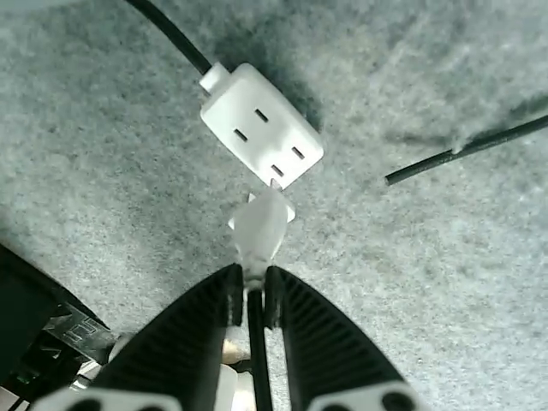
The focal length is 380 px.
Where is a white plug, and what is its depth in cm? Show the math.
Pixel: (250, 116)
Endpoints: (206, 73), (305, 172)
Size in pixels = sqrt((305 - 206)^2 + (172 - 73)^2) = 140 px
Actual size ≈ 5.6 cm
Depth = focal length * actual size / size in pixels = 380 * 5.6 / 140 = 15.2 cm
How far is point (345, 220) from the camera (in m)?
0.198
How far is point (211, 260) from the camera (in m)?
0.217
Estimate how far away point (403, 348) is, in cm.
24.9
